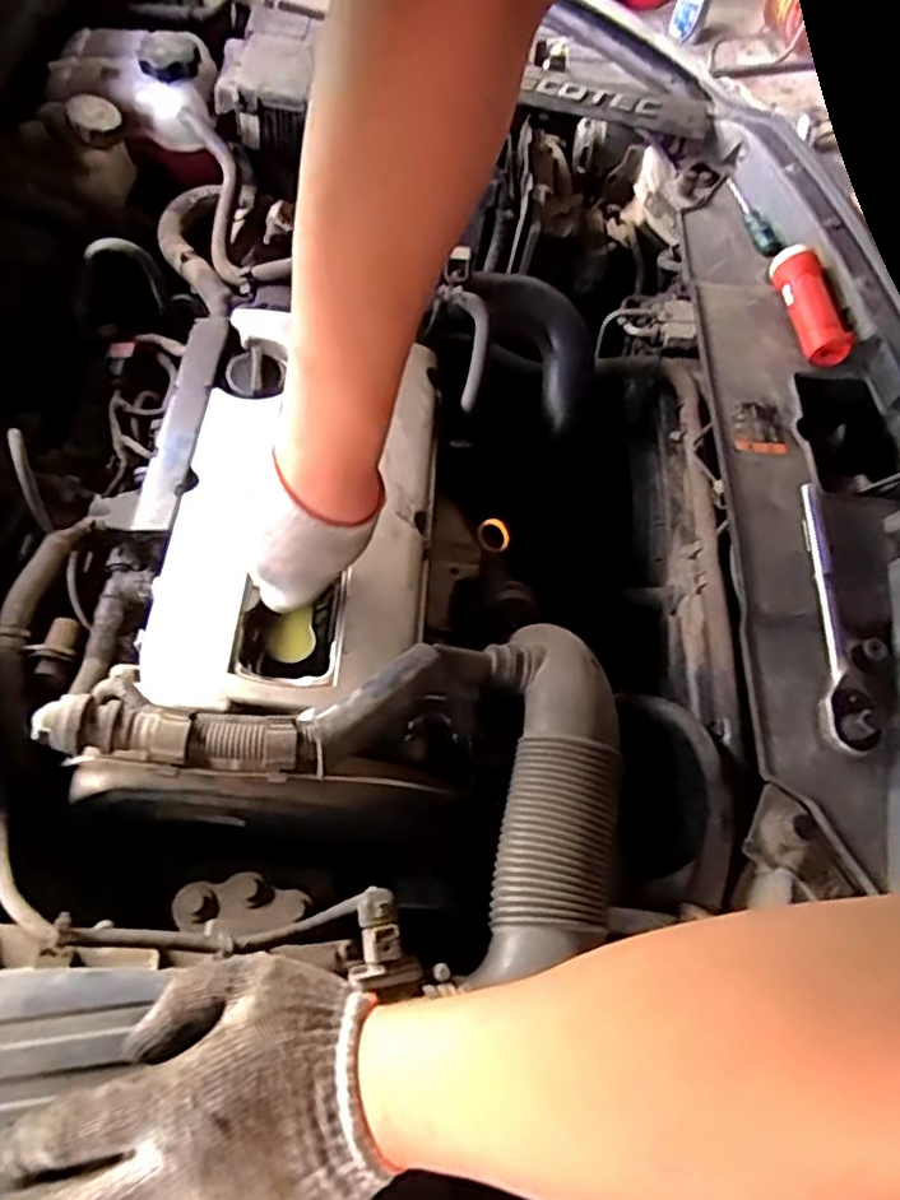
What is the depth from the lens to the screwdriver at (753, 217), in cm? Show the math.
Opposite edges: (729, 176), (773, 257)
True span parallel to the image plane ≈ 10.2 cm
Span in the image = √((773 − 729)² + (257 − 176)²) = 92 px
Focal length ≈ 730 px
Distance from the camera = focal length × true span ÷ span in the image = 730 × 10.2 ÷ 92 = 80.9 cm
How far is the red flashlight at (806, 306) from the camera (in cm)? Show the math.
Opposite edges: (784, 248), (838, 365)
True span parallel to the image plane ≈ 12.5 cm
Span in the image = √((838 − 784)² + (365 − 248)²) = 129 px
Distance from the camera = focal length × true span ÷ span in the image = 730 × 12.5 ÷ 129 = 70.7 cm
